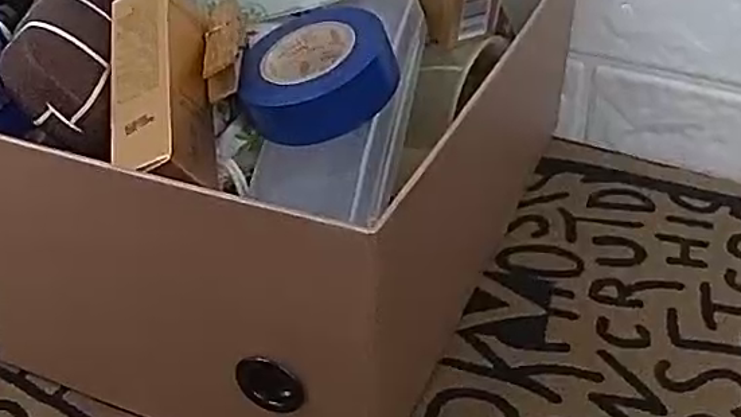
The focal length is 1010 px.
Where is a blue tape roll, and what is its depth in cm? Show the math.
Location: (319, 76)
Opposite edges: (247, 111), (390, 39)
Size in pixels = √((390 − 247)² + (111 − 39)²) = 160 px
Actual size ≈ 5.5 cm
Depth = focal length × actual size / size in pixels = 1010 × 5.5 / 160 = 34.7 cm
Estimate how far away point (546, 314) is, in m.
0.44
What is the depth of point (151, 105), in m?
0.32
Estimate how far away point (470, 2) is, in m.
0.40
